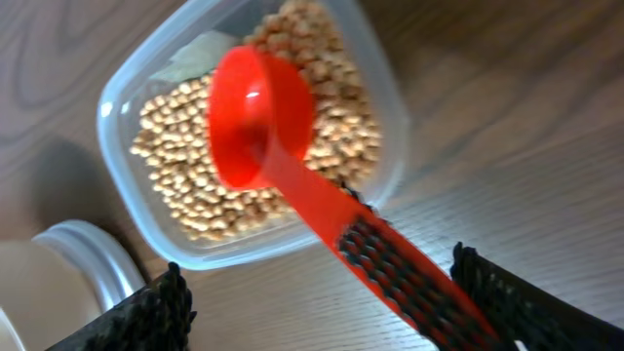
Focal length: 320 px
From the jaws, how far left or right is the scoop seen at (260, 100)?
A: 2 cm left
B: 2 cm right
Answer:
A
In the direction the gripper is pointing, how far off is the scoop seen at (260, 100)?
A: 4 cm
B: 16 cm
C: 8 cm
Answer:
C
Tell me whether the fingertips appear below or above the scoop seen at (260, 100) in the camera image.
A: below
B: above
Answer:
A
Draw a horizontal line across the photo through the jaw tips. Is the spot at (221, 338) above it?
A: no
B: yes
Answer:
A
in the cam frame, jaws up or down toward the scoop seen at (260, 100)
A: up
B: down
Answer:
A
